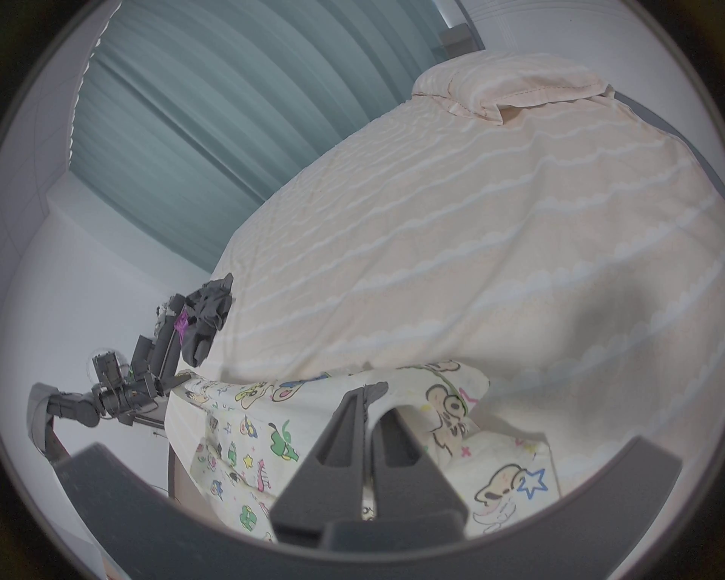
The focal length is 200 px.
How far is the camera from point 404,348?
0.191 m

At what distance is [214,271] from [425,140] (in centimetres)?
138.5

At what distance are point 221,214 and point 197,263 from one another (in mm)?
1037

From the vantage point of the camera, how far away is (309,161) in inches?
47.88

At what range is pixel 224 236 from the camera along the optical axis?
1.785 m

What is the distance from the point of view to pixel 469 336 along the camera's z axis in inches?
6.16

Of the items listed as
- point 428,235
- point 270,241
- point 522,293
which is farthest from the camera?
point 270,241

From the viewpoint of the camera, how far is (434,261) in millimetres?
216

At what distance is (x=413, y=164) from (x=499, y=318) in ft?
1.106

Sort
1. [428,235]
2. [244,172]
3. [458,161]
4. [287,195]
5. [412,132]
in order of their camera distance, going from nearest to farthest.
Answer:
[428,235] → [458,161] → [412,132] → [287,195] → [244,172]

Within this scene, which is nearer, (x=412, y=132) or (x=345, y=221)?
(x=345, y=221)

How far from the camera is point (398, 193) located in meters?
0.323

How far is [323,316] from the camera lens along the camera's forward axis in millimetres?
285

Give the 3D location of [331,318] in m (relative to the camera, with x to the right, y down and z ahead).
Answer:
(-0.043, 0.040, 0.270)

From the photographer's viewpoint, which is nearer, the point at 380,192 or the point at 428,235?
the point at 428,235

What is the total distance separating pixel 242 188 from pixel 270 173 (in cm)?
30.9

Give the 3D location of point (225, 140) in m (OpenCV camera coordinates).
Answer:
(-0.969, -1.064, 0.999)

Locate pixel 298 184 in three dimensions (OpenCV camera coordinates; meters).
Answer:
(-0.299, -0.495, 0.829)

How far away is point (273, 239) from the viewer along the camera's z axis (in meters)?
0.609

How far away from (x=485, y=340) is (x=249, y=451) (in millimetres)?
344

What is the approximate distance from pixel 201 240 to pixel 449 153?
2.493m

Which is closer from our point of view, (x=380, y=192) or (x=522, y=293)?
(x=522, y=293)

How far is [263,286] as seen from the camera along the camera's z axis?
47.3cm
